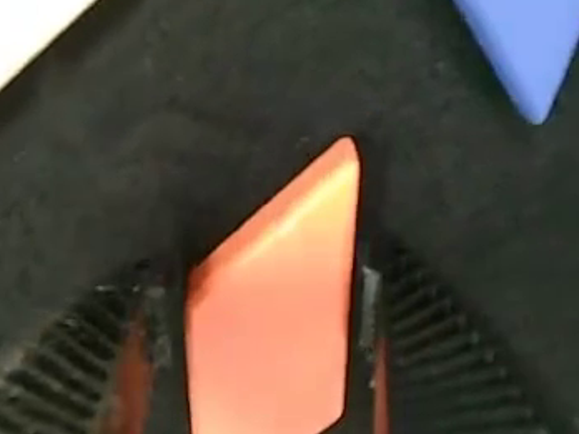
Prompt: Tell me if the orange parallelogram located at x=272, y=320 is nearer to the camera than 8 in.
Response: Yes

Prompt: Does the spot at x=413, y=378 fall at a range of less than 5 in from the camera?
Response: Yes

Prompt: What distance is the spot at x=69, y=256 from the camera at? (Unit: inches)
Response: 4.8 in

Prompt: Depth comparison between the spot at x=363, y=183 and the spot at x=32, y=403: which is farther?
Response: The spot at x=363, y=183

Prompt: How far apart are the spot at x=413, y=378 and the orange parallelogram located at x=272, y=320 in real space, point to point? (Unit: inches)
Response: 1.2 in

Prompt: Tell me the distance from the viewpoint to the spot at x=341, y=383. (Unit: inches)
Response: 5.2 in

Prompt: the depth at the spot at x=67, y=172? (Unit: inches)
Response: 4.5 in

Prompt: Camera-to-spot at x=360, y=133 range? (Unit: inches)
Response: 4.5 in

